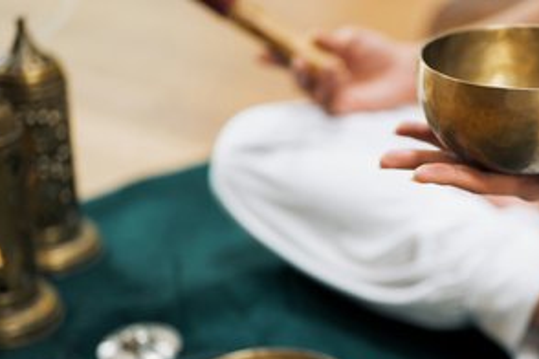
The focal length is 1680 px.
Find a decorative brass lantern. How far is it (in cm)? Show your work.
Position in the image: (46, 154)
Edge pixels: (17, 21), (70, 270)
Size in the image = √((70 − 17)² + (270 − 21)²) = 255 px
Actual size ≈ 21.7 cm
Depth = focal length × actual size / size in the image = 1680 × 21.7 / 255 = 143.0 cm
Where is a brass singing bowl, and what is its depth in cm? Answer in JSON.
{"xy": [525, 94], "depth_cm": 100.2}
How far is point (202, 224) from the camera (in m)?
1.616
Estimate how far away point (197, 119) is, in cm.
194.9
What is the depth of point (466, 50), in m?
1.134
